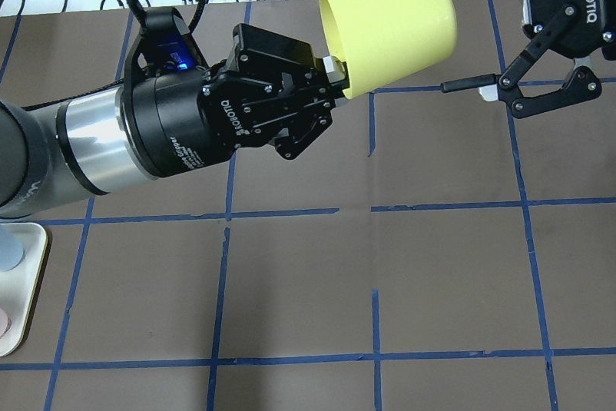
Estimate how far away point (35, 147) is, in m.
0.368
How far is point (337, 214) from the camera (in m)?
0.882
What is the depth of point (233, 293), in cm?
83.8
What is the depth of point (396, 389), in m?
0.768
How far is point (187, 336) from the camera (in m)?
0.812
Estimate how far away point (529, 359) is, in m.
0.769
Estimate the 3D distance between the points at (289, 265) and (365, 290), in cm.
13.0
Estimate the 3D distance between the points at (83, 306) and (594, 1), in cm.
81.5
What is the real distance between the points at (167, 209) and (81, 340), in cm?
24.1
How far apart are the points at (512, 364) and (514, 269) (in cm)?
14.5
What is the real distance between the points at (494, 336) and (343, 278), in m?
0.242
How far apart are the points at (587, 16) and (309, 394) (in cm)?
61.1
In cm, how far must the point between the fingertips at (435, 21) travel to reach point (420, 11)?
2.6
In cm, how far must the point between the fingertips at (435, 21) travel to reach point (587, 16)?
10.0
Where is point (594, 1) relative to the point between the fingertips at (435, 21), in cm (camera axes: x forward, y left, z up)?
-3.5, -9.8, 0.1
